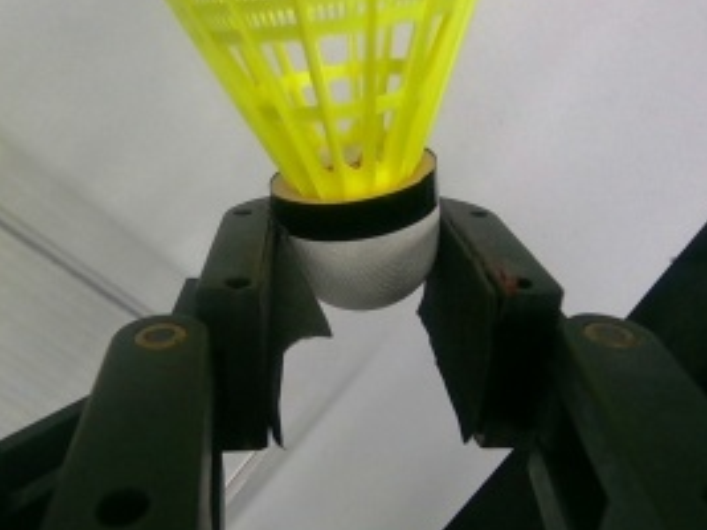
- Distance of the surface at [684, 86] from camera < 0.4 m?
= yes
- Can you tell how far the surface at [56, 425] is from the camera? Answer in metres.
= 0.068
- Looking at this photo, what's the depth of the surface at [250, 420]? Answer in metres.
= 0.080
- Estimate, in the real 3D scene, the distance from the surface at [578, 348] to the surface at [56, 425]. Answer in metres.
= 0.066
